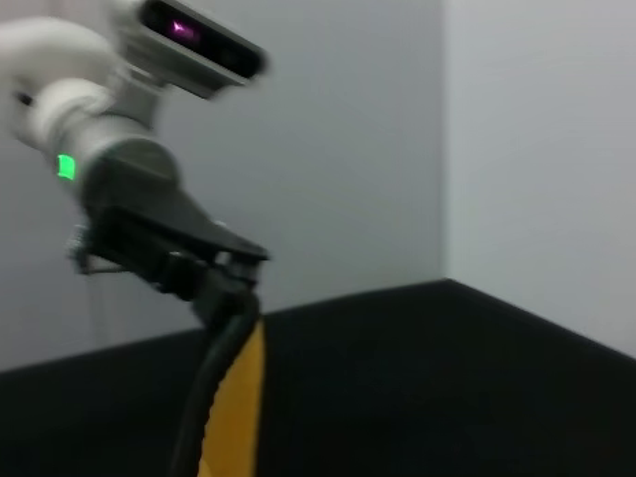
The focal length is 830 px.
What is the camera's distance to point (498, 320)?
34.54 inches

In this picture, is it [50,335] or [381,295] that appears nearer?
[50,335]

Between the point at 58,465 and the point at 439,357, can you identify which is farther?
the point at 439,357

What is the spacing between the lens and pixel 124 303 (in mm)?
809

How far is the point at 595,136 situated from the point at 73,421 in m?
0.52

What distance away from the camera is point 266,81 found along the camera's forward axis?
82.7 cm

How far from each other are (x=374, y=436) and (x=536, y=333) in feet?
0.87

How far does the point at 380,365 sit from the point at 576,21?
0.36 metres

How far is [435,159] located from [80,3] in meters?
0.41

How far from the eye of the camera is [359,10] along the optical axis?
2.810 feet

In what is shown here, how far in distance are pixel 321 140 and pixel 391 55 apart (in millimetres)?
119

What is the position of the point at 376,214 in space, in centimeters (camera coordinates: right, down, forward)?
(6.4, -2.6, 91.5)

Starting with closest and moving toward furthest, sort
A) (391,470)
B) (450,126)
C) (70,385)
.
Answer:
(391,470) < (70,385) < (450,126)

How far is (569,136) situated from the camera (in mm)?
779

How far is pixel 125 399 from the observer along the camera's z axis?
73.2cm

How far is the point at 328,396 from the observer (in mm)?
718

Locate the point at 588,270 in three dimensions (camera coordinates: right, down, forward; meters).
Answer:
(0.255, 0.030, 0.786)

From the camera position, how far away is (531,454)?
0.62 meters

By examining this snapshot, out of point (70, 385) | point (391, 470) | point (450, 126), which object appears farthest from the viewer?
point (450, 126)

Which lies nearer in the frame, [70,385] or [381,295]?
[70,385]

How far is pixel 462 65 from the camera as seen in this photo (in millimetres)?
894

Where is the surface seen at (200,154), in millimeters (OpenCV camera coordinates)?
(-115, -83, 812)

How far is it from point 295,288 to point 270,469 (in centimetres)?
30.1
